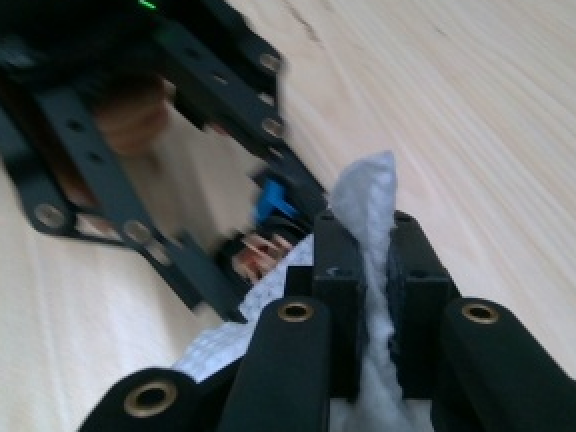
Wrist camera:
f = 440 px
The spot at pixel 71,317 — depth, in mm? Approximately 185 mm
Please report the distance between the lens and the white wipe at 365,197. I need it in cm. Approximately 9.0 cm
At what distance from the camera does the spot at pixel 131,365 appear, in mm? Approximately 172 mm
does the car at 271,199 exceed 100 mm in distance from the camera Yes
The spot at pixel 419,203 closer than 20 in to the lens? Yes
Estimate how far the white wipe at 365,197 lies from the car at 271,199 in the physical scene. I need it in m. Approximately 0.051 m
